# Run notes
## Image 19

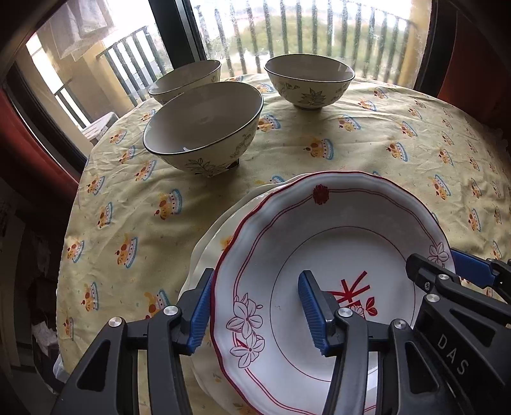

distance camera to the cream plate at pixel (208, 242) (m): 0.14
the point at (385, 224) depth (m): 0.13
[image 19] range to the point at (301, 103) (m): 0.22
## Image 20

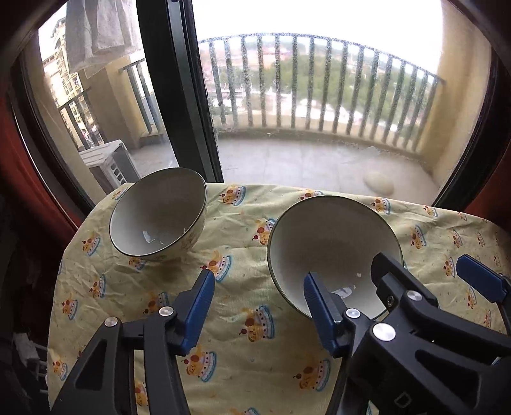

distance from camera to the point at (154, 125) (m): 1.91
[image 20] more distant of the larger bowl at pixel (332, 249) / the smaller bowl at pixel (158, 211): smaller bowl
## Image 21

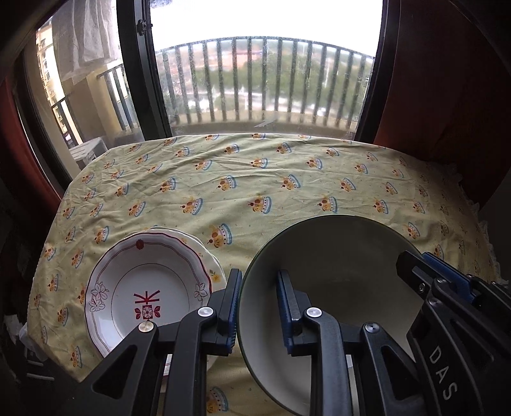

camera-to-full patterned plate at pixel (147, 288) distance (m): 0.21
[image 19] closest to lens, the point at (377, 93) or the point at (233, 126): point at (233, 126)
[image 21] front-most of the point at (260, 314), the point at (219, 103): point at (260, 314)
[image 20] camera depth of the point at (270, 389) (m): 0.14
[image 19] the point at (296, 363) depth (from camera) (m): 0.10
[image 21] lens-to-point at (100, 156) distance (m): 0.43
